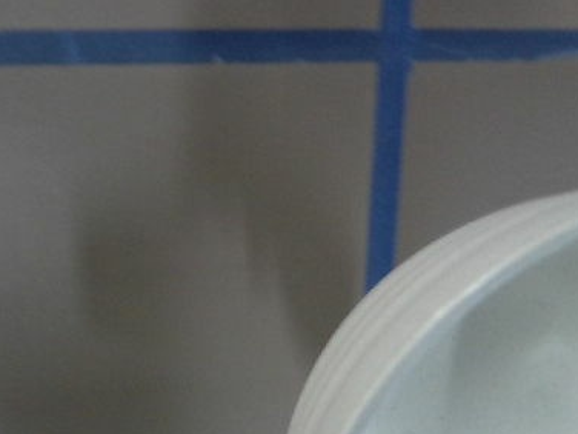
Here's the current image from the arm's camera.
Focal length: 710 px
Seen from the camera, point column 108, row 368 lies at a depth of 0.25 m.
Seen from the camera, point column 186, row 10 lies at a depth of 0.24 m.
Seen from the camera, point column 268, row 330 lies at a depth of 0.27 m.
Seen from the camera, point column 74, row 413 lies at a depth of 0.25 m.
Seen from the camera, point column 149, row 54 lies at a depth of 0.24 m.
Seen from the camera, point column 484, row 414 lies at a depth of 0.20 m.
